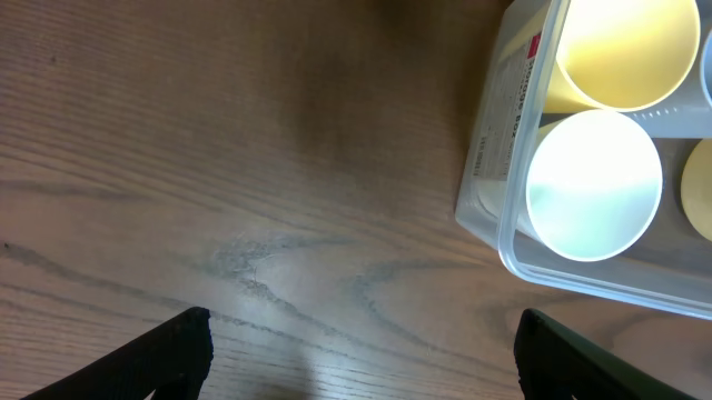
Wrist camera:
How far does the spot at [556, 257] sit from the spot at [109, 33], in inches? Roughly 11.9 in.
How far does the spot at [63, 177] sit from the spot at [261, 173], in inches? Roughly 5.1 in.
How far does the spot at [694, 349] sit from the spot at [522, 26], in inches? Roughly 12.4 in.
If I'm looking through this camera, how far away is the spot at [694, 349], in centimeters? Roughly 30.6 cm.
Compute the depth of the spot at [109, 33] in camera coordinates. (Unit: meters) Roughly 0.232 m.
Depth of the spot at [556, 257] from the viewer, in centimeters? Roughly 18.8 cm.
